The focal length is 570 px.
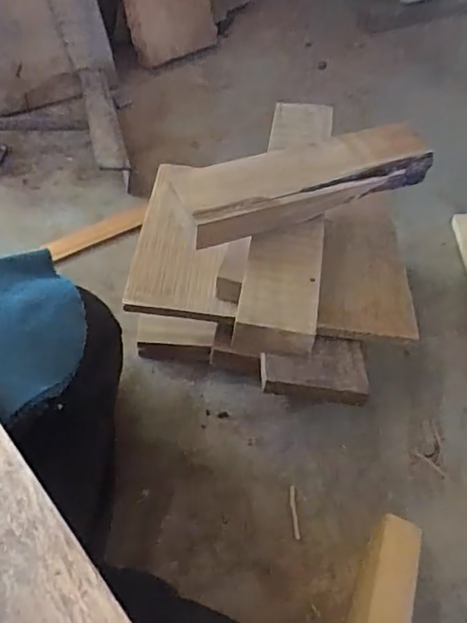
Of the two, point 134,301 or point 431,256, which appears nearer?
point 134,301

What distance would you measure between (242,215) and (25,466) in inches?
12.27

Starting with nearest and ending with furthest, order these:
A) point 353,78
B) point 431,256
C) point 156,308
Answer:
point 156,308 → point 431,256 → point 353,78

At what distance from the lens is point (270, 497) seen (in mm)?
626

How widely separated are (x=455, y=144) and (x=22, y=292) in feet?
2.66

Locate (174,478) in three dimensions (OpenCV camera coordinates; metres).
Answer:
(-0.066, 0.185, 0.630)

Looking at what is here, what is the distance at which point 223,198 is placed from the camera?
1.845 ft

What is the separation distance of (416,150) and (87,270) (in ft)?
1.46

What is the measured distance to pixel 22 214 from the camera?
0.84 meters

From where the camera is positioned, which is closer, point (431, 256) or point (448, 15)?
point (431, 256)

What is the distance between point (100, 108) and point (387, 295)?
57.1 cm

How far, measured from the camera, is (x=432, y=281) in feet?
2.79

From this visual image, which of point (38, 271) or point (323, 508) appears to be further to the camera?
point (323, 508)

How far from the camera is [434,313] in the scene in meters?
0.80

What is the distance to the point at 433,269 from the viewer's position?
0.86m

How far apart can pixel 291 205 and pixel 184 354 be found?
0.784 ft

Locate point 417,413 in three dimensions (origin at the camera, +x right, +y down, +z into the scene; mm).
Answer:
(221, 123, 696)

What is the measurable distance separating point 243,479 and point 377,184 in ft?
1.15

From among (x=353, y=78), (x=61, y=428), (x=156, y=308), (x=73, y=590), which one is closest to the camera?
(x=73, y=590)

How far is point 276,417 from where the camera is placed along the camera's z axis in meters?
0.68

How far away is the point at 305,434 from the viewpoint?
67.3cm

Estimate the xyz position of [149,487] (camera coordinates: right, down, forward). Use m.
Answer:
(-0.092, 0.193, 0.620)

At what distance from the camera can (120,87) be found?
1060 mm
